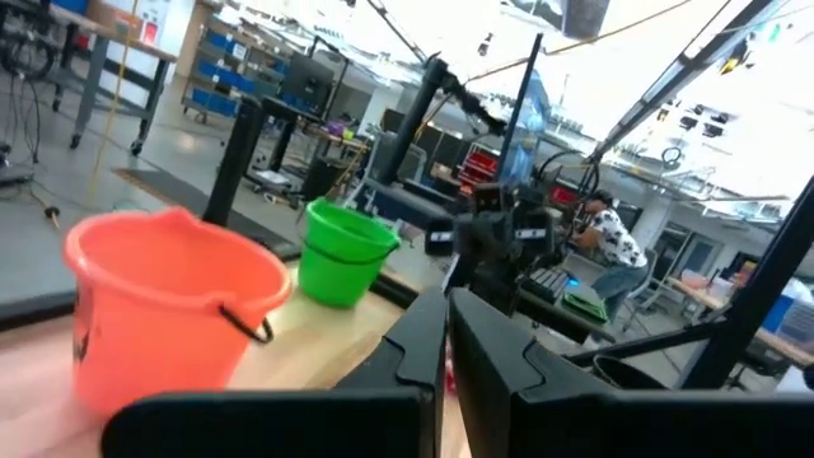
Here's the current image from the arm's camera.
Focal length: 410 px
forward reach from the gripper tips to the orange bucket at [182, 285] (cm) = 26.5
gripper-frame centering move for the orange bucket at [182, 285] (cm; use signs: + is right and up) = [-23.6, -13.1]
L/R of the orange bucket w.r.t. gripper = left
